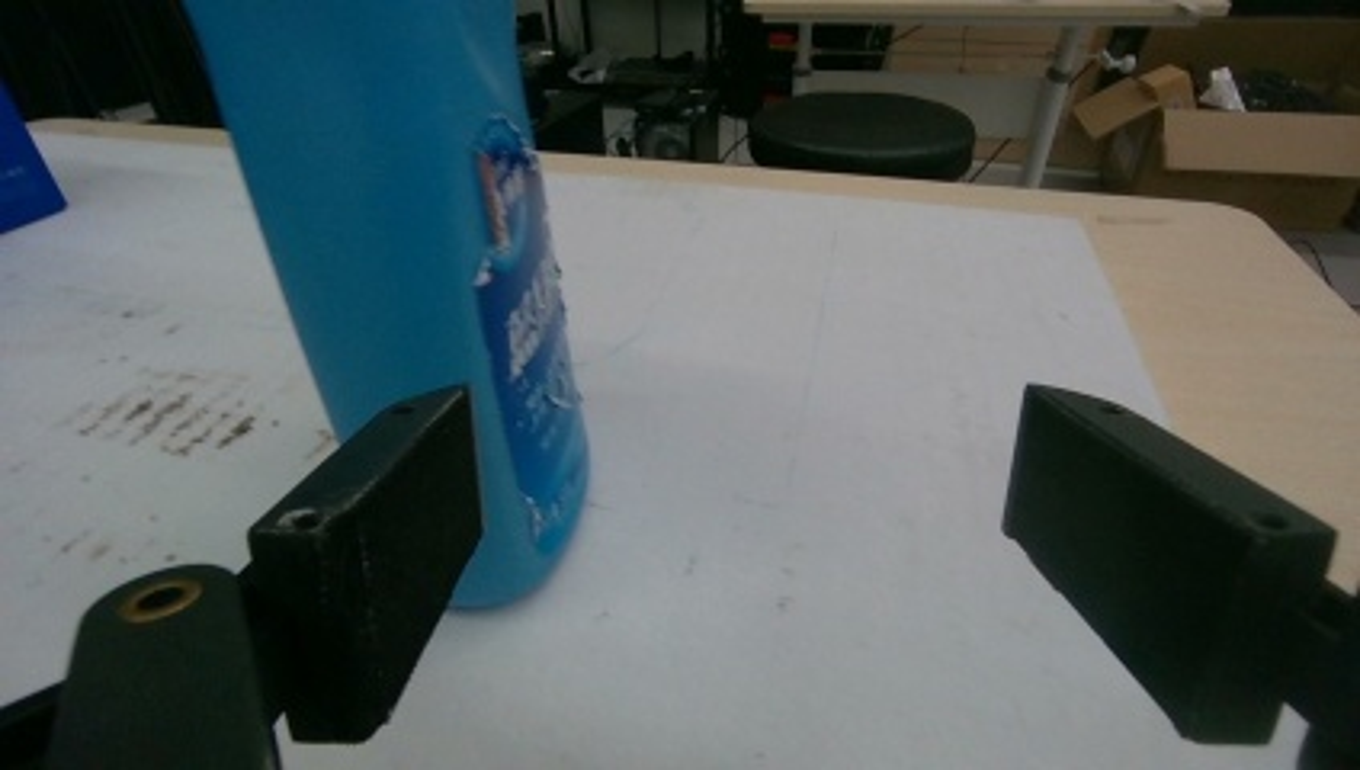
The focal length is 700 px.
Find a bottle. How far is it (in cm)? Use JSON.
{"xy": [370, 91], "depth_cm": 11.1}
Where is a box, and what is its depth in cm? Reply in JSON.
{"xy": [1258, 162], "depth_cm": 176.5}
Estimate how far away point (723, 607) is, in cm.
18.0
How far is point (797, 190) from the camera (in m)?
0.45
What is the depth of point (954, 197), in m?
0.44
